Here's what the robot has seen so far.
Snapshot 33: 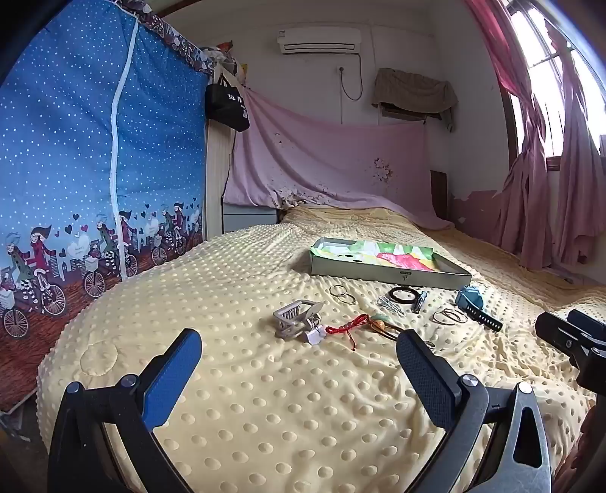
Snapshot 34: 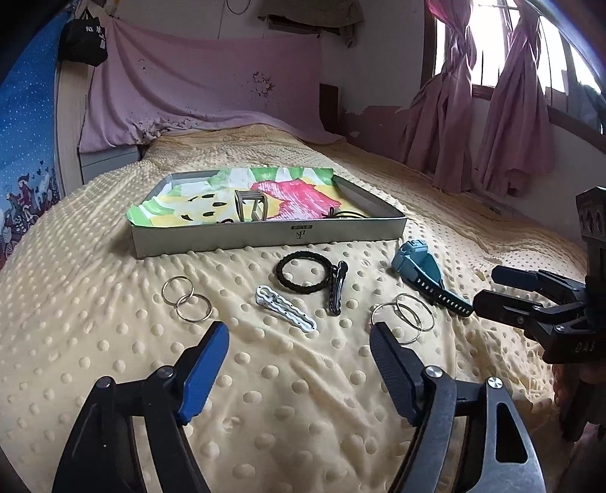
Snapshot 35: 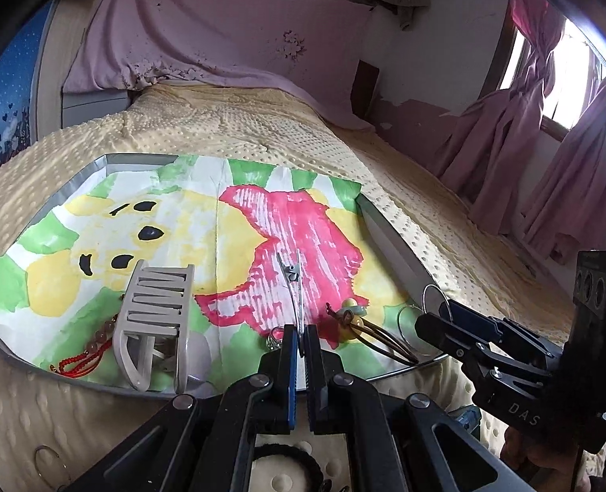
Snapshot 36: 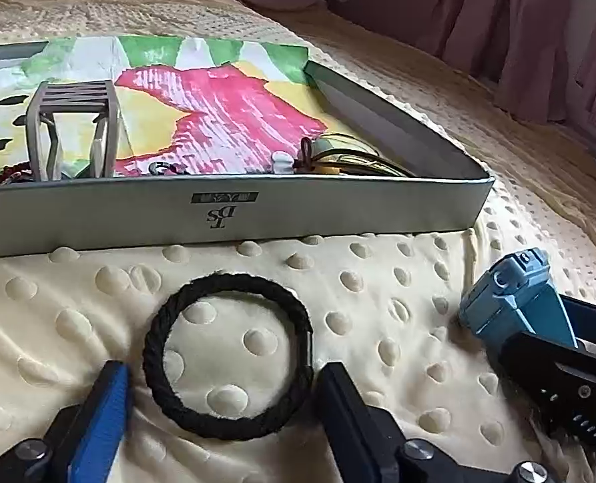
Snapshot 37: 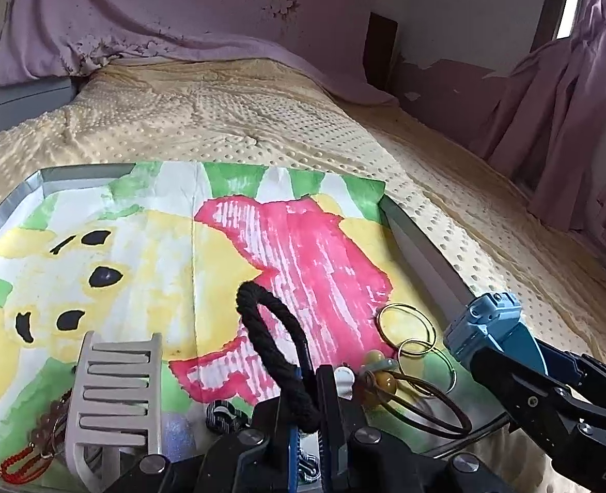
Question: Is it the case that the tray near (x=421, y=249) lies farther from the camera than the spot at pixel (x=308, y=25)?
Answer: No.

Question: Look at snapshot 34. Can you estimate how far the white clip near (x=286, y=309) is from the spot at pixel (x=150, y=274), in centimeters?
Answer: Close to 12.7 centimetres.

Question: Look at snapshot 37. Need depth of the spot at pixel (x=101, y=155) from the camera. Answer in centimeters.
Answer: Estimated at 32.5 centimetres.

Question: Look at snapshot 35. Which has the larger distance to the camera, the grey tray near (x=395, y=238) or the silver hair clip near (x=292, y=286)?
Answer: It would be the grey tray.

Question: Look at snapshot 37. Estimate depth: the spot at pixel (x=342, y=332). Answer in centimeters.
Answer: The depth is 18.5 centimetres.

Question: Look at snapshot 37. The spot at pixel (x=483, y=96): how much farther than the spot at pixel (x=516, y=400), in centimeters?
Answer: Looks like 88.3 centimetres.

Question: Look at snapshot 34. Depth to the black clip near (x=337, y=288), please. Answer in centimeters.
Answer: Roughly 19.8 centimetres.

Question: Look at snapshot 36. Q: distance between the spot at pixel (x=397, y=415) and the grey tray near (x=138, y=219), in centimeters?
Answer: Roughly 10.3 centimetres.

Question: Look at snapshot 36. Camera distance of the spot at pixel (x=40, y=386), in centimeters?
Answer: I'd estimate 8.7 centimetres.

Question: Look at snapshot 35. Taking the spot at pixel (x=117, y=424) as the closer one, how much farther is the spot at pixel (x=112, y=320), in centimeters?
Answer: Approximately 4.0 centimetres.

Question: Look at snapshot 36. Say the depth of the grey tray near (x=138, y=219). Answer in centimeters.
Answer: It's about 12.8 centimetres away.

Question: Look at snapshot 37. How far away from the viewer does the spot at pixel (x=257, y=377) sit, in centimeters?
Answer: I'd say 14.5 centimetres.

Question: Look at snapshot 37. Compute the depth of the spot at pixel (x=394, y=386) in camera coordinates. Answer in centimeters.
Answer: 14.4 centimetres.

